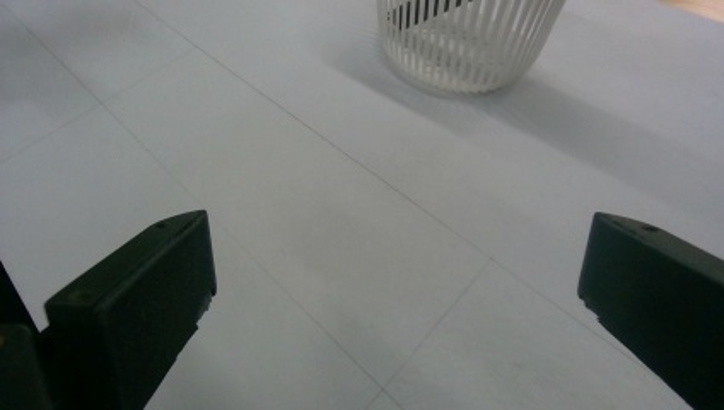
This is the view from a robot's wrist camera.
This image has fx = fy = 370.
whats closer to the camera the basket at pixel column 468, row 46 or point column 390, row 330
Point column 390, row 330

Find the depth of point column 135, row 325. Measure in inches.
2.4 inches

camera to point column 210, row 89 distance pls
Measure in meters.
0.299 meters

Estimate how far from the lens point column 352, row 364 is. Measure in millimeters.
187 millimeters

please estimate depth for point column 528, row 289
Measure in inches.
7.9 inches

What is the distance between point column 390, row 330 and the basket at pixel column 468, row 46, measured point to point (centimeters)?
18.2 centimeters

